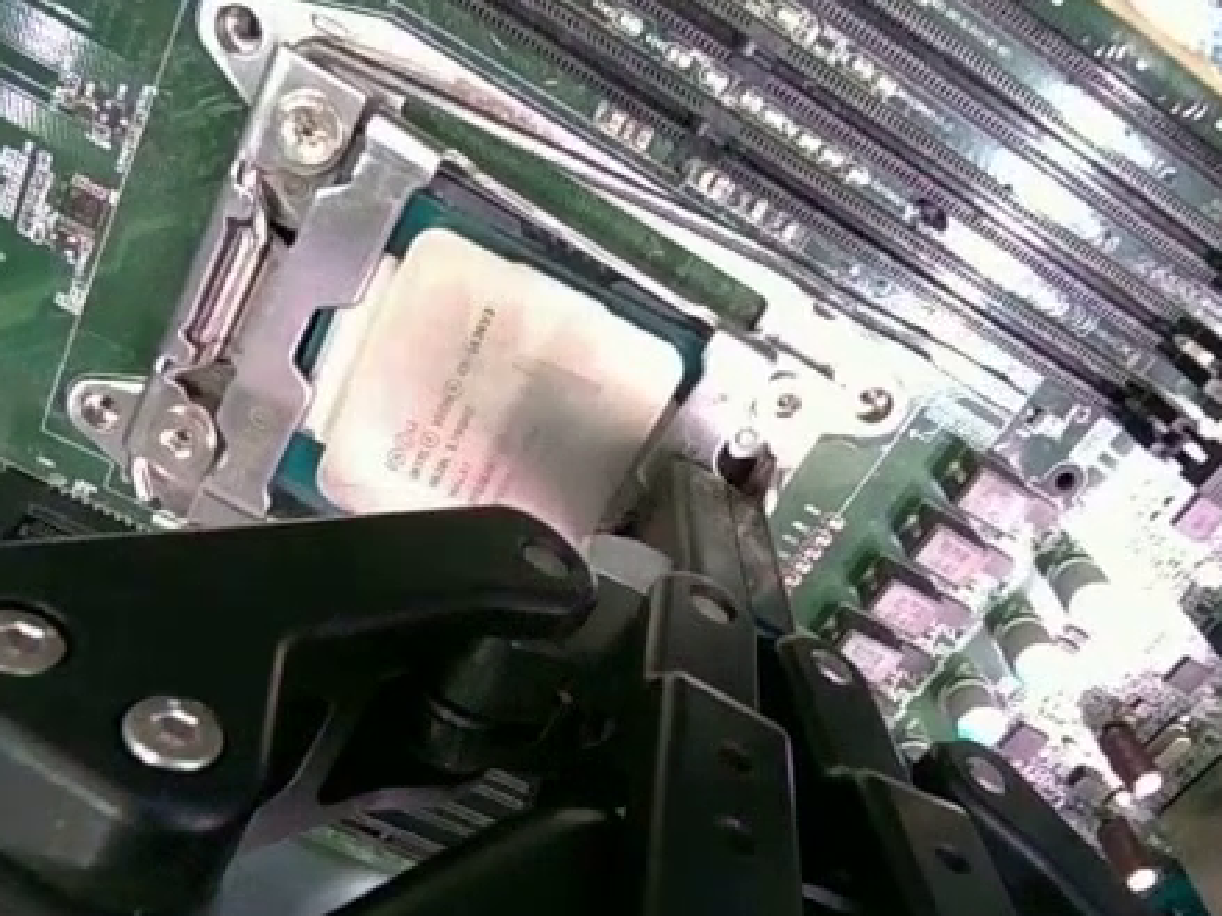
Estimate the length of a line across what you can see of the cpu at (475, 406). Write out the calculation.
Physical span ≈ 4.3 cm
Edge pixels: (336, 337), (622, 480)
Span in the image = sqrt((622 - 336)^2 + (480 - 337)^2) = 320 px
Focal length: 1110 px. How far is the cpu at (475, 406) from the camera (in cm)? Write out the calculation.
Depth = focal length * physical span / span in the image = 1110 * 4.3 / 320 = 14.9 cm
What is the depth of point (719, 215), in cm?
14.2
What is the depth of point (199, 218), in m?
0.144
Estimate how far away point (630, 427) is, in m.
0.152
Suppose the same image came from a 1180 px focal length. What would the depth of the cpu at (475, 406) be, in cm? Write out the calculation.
Depth = focal length * physical span / span in the image = 1180 * 4.3 / 320 = 15.9 cm
